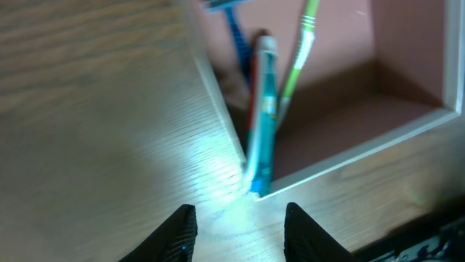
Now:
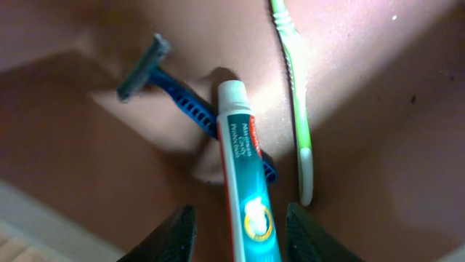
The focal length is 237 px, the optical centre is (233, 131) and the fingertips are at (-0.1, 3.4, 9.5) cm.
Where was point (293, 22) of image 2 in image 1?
[314, 26]
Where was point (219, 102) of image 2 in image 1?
[258, 44]
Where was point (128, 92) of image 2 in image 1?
[215, 6]
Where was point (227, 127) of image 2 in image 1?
[266, 57]
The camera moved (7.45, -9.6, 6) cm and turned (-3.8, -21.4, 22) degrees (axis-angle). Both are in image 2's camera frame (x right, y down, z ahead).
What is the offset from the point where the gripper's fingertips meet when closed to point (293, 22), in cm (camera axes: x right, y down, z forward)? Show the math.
In image 1: (314, 26)
Lens distortion: small
With the camera's turn undone = (314, 26) rotated by (3.8, 21.4, -22) degrees = (371, -64)
Shift in y = -64 - 22 = -86 px
Pixels from centre = -64 - 131 = -195 px
Depth = (focal length * move down - pixels from centre * move ahead) / shift = (237 * (-9.6) - (-195) * 6) / (-86) = (-2275.2 - (-1170)) / (-86) = -1105.2 / (-86) = 12.9 cm
Right of the camera = (x - centre x) * depth / focal length = (293 - 233) * 12.9 / 237 = 3.3 cm
Down from the camera = (y - centre y) * depth / focal length = (22 - 131) * 12.9 / 237 = -5.9 cm
Offset = (right, down, depth) - fingertips = (3.3, -5.9, 12.9) - (-0.1, 3.4, 9.5) = (3.4, -9.3, 3.4) cm
Is that point where the fingertips would close? no
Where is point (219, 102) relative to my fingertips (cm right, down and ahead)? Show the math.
In image 1: (258, 44)
Lens distortion: small
With the camera's turn undone = (258, 44) rotated by (3.8, 21.4, -22) degrees = (311, -4)
Shift in y = -4 - 102 = -106 px
Pixels from centre = -4 - 131 = -135 px
Depth = (focal length * move down - pixels from centre * move ahead) / shift = (237 * (-9.6) - (-135) * 6) / (-106) = (-2275.2 - (-810)) / (-106) = -1465.2 / (-106) = 13.8 cm
Right of the camera = (x - centre x) * depth / focal length = (219 - 233) * 13.8 / 237 = -0.8 cm
Down from the camera = (y - centre y) * depth / focal length = (102 - 131) * 13.8 / 237 = -1.7 cm
Offset = (right, down, depth) - fingertips = (-0.8, -1.7, 13.8) - (-0.1, 3.4, 9.5) = (-0.7, -5.1, 4.3) cm
Is that point where the fingertips would close? no
